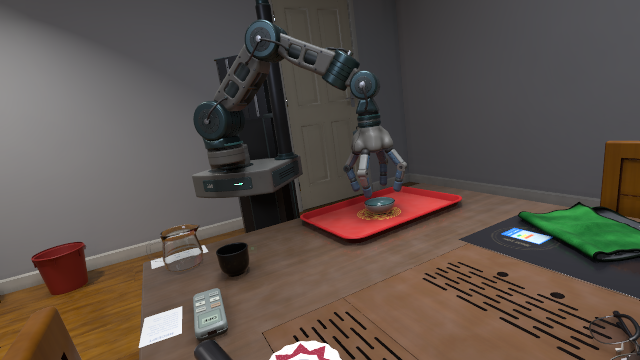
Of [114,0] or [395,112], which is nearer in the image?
[114,0]

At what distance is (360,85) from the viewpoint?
0.780 meters

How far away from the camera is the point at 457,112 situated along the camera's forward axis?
3.036 m

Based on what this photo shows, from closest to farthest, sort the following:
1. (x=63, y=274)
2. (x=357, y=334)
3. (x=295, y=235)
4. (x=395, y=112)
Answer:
(x=357, y=334) < (x=295, y=235) < (x=63, y=274) < (x=395, y=112)

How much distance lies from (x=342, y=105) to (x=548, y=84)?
1701 millimetres

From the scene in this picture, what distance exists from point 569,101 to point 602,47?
357 millimetres

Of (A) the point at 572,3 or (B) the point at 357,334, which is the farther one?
(A) the point at 572,3

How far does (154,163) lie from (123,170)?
217mm

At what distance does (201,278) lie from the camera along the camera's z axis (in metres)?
0.650

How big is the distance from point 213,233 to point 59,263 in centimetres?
105.2

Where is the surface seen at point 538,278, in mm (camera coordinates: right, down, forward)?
(333, 150, 495)

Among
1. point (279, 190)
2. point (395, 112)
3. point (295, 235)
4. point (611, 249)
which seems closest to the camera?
point (611, 249)

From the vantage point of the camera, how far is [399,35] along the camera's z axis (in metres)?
3.475

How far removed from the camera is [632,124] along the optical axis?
1.963 meters

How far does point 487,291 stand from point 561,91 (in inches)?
94.79

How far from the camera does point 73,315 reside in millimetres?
1803

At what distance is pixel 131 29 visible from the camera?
2.380 metres

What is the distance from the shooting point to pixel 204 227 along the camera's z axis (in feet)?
9.098

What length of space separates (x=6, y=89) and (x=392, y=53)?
3.223 metres

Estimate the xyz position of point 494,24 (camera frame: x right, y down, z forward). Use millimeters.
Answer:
(1377, -1227, 2564)

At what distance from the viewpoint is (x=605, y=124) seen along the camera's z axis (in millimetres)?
2078

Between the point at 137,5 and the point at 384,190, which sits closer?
the point at 384,190

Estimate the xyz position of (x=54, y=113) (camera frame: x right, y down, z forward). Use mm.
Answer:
(-1823, -457, 2231)
